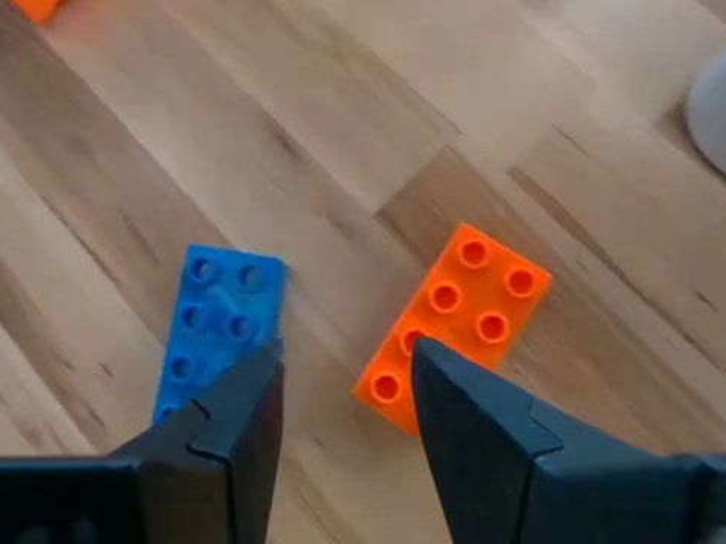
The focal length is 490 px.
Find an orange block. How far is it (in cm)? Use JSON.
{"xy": [477, 296], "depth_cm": 14.9}
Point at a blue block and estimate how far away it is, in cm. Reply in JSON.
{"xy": [232, 280], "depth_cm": 15.9}
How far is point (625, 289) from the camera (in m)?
0.163
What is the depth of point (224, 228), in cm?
18.3
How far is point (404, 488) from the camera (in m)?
0.163
